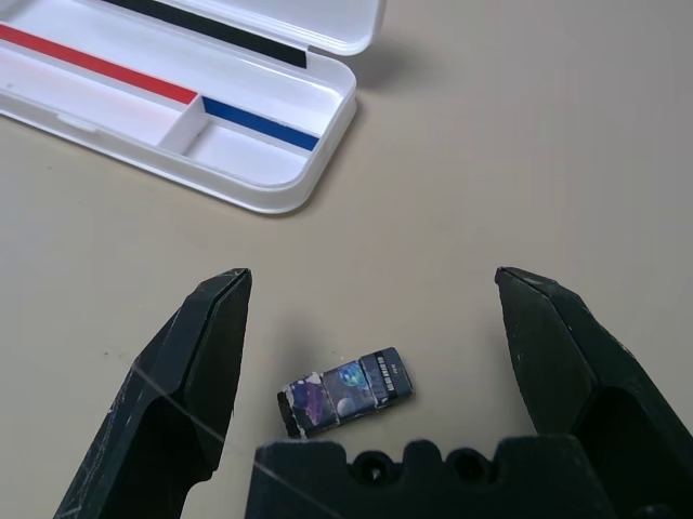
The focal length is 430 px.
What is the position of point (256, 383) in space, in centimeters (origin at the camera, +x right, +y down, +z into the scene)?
(-2.9, 4.3, 14.5)

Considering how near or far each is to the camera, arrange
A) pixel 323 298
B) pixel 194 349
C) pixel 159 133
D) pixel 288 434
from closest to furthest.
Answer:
pixel 194 349 < pixel 288 434 < pixel 323 298 < pixel 159 133

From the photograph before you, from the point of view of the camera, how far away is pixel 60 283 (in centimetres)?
15.5

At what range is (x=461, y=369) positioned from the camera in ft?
0.498

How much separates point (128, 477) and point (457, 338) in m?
0.120

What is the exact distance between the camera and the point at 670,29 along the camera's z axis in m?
0.261

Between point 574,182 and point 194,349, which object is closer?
point 194,349

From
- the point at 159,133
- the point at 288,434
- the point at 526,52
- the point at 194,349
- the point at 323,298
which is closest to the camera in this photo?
the point at 194,349

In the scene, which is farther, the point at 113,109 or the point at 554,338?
the point at 113,109

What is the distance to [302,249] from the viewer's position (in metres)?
0.171

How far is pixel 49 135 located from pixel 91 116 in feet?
0.065

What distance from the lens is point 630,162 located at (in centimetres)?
20.5

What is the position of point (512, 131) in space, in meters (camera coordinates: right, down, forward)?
(0.085, -0.063, 0.210)

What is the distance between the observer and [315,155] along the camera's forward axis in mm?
178

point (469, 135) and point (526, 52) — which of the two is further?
point (526, 52)

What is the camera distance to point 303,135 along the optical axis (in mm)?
191

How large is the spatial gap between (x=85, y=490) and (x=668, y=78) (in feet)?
1.034

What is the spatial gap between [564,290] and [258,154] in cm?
14.1

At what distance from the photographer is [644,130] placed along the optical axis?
21.7 cm

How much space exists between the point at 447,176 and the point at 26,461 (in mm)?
187

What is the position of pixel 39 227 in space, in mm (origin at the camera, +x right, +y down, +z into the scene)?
(-116, -12, 163)

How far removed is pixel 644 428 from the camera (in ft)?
0.229

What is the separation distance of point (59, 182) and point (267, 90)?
10.1cm
